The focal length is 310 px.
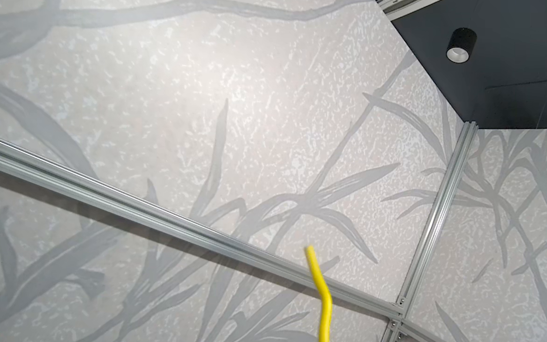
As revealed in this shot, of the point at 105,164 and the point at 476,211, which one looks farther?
the point at 476,211

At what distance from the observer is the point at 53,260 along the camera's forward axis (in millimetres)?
463

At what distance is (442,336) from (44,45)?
91.2 cm

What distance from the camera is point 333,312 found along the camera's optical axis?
28.00 inches

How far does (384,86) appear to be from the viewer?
0.72 meters

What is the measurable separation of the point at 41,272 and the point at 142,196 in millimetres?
151

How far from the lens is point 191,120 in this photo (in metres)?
0.53

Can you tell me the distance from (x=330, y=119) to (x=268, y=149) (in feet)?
0.51

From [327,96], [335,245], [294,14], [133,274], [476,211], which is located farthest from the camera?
[476,211]

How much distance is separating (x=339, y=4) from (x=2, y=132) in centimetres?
56.5

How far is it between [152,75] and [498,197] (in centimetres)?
81.8

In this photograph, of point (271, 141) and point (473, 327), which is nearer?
point (271, 141)

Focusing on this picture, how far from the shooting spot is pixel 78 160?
0.47 metres

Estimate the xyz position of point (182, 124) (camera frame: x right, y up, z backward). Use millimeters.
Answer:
(-136, 65, -529)

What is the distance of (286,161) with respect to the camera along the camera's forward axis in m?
0.62

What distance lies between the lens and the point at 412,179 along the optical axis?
801 mm

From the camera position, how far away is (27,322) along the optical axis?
0.45 meters

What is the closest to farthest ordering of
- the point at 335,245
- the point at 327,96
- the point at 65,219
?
the point at 65,219 < the point at 327,96 < the point at 335,245

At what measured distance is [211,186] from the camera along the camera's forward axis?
557mm

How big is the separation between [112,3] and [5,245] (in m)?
0.32

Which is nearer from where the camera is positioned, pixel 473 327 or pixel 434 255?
pixel 473 327

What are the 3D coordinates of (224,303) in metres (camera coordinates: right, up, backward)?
(-0.087, -0.231, -0.584)

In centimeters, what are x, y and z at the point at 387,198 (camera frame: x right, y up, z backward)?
(29.0, -6.7, -76.2)
